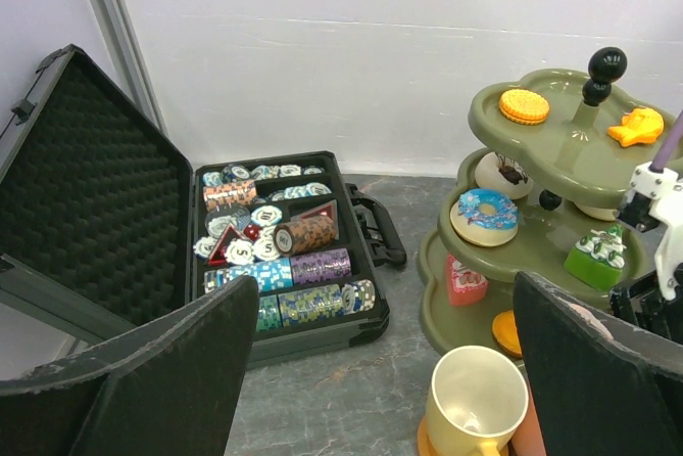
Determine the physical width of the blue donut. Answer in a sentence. The width across the blue donut works out to 6.1 centimeters.
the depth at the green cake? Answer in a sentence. From the viewpoint of this photo, the green cake is 40.8 centimeters away.
